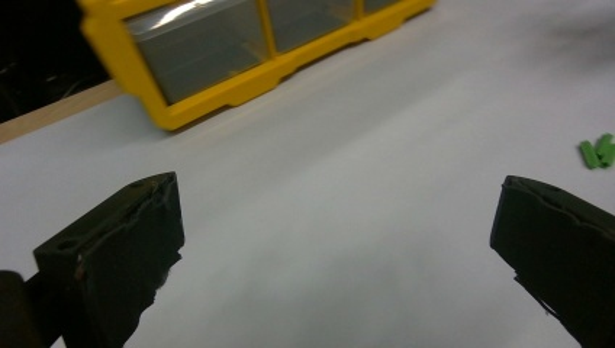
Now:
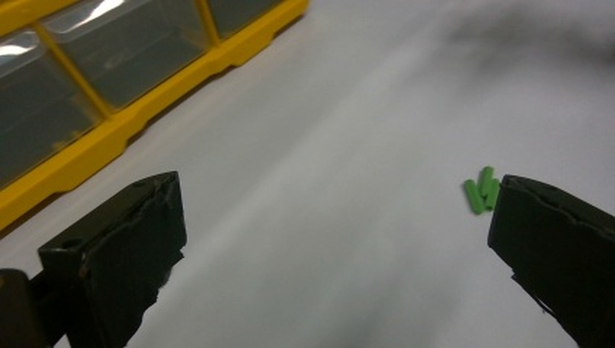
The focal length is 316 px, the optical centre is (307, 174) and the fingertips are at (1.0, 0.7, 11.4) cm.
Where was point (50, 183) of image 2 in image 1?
[223, 97]
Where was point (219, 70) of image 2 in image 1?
[356, 39]
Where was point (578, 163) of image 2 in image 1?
out of view
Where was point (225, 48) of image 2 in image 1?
[365, 22]
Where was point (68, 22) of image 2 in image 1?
out of view
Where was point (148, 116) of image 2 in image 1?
[299, 63]
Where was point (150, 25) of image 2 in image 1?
out of view
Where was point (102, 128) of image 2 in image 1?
[266, 65]
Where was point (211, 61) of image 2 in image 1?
[352, 30]
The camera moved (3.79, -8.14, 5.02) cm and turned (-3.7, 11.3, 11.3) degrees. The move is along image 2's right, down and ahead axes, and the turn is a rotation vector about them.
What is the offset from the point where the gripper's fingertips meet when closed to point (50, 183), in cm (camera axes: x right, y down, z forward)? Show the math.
Match in image 1: (223, 97)
Lens distortion: small
With the camera's turn undone = (223, 97) rotated by (3.7, -11.3, -11.3) degrees = (132, 94)
Parallax in y = 94 - 183 = -89 px
Pixels from centre = 94 - 174 = -80 px
Depth = (focal length × move down - pixels from centre × move ahead) / parallax = (316 × (-8.14) - (-80) × 5.02) / (-89) = (-2572.24 - (-401.6)) / (-89) = -2170.64 / (-89) = 24.4 cm
Right of the camera ≈ -20.1 cm
Down from the camera ≈ 0.7 cm
Offset = (right, down, depth) - fingertips = (-20.1, 0.7, 24.4) - (1.0, 0.7, 11.4) = (-21.1, 0.0, 13.0) cm
Between the fingers? no
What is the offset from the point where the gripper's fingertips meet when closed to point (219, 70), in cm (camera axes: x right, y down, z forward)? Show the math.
Match in image 1: (356, 39)
Lens distortion: small
With the camera's turn undone = (356, 39) rotated by (3.7, -11.3, -11.3) degrees = (264, 14)
Parallax in y = 14 - 70 = -56 px
Pixels from centre = 14 - 174 = -160 px
Depth = (focal length × move down - pixels from centre × move ahead) / parallax = (316 × (-8.14) - (-160) × 5.02) / (-56) = (-2572.24 - (-803.2)) / (-56) = -1769.04 / (-56) = 31.6 cm
Right of the camera = (x - centre x) × depth / focal length = (219 - 307) × 31.6 / 316 = -8.8 cm
Down from the camera = (y - centre y) × depth / focal length = (70 - 174) × 31.6 / 316 = -10.4 cm
Offset = (right, down, depth) - fingertips = (-8.8, -10.4, 31.6) - (1.0, 0.7, 11.4) = (-9.8, -11.1, 20.2) cm
Between the fingers? no
